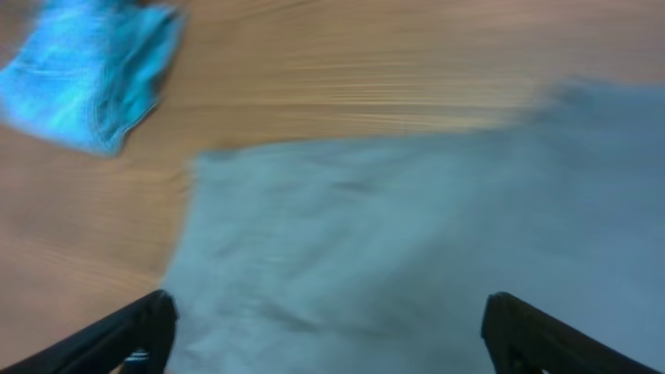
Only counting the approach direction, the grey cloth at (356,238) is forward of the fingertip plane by 7.5 in.
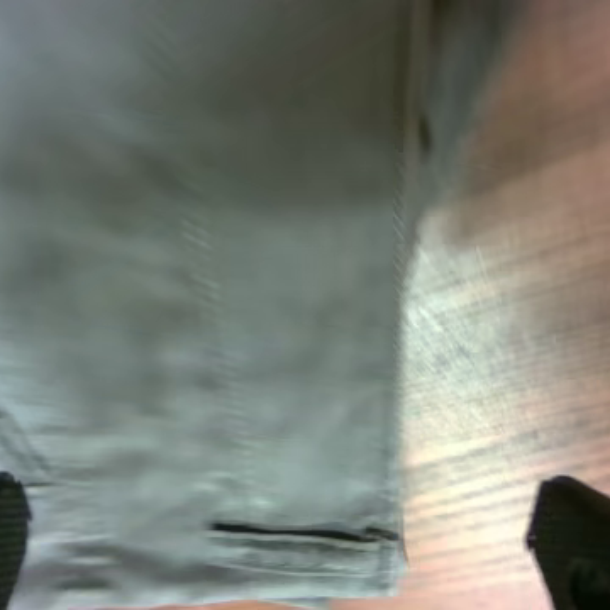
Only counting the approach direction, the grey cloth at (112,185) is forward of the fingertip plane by 2.0 in.
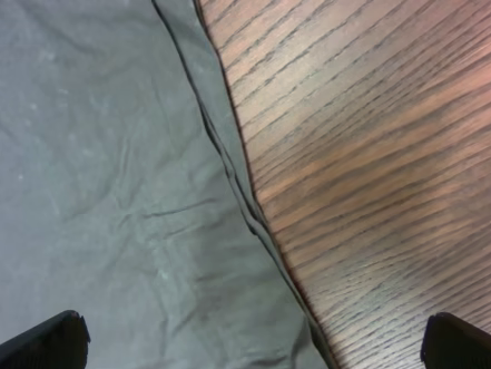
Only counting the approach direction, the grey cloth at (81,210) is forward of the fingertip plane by 4.7 in.
